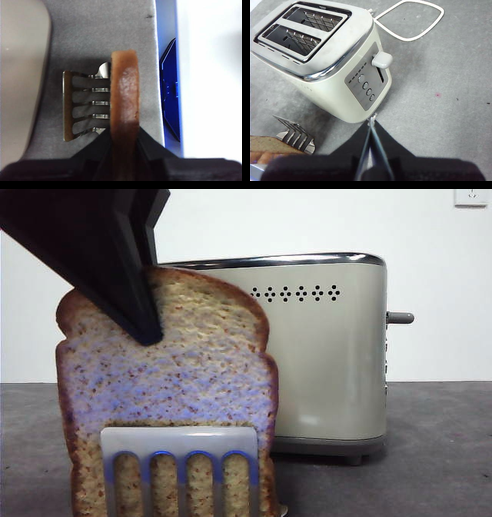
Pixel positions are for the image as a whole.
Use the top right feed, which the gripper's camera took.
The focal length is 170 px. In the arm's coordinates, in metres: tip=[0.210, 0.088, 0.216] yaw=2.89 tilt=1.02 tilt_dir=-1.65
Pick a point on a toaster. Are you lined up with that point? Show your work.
Toaster: at (326, 49)
Going straight down, the gripper lands at: (403, 172)
Gap right in the image ≈ -0.076 m
Gap up in the image ≈ 0.129 m
Image right, in the arm's axes = (cos(yaw), sin(yaw)) = (cos(2.89), sin(2.89)) = (-0.969, 0.249)
Image up, in the arm's axes = (-sin(yaw), cos(yaw)) = (-0.249, -0.969)
Move = gap right × image right + gap up × image up = -0.076 × (-0.969, 0.249) + 0.129 × (-0.249, -0.969) = (0.042, -0.144) m
Goal = tip + move = (0.210, 0.088) + (0.042, -0.144) = (0.252, -0.056) m
Length of the move = √(0.042² + (-0.144)²) = 0.150 m
Lined up (within 0.02 m)? 0.150 ≥ 0.02, so no
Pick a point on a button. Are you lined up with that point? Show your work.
Button: at (382, 60)
Going straight down, the gripper lands at: (403, 172)
Gap right in the image ≈ -0.004 m
Gap up in the image ≈ 0.133 m
Image right, in the arm's axes = (cos(yaw), sin(yaw)) = (cos(2.89), sin(2.89)) = (-0.969, 0.249)
Image up, in the arm's axes = (-sin(yaw), cos(yaw)) = (-0.249, -0.969)
Move = gap right × image right + gap up × image up = -0.004 × (-0.969, 0.249) + 0.133 × (-0.249, -0.969) = (-0.029, -0.130) m
Goal = tip + move = (0.210, 0.088) + (-0.029, -0.130) = (0.181, -0.042) m
Length of the move = √((-0.029)² + (-0.130)²) = 0.133 m
Lined up (within 0.02 m)? 0.133 ≥ 0.02, so no
